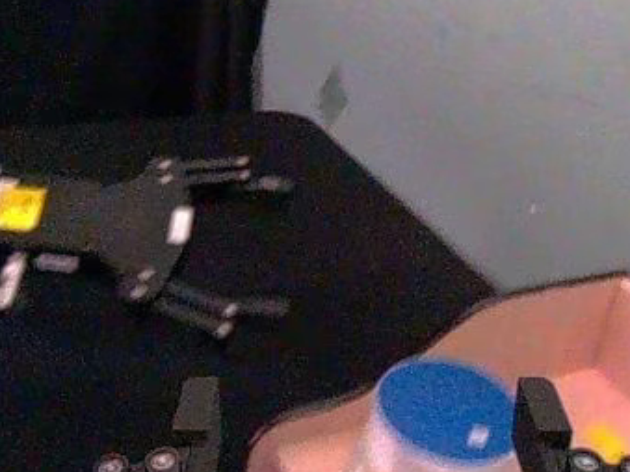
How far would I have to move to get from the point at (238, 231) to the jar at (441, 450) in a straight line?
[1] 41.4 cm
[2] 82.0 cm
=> 1
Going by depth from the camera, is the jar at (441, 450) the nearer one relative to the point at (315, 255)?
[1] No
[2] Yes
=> 2
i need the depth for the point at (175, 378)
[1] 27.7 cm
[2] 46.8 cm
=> 2
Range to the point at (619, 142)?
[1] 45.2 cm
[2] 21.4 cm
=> 1
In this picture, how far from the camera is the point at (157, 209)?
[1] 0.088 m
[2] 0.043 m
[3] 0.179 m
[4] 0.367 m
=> 4
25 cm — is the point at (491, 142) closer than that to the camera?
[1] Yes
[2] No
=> 2
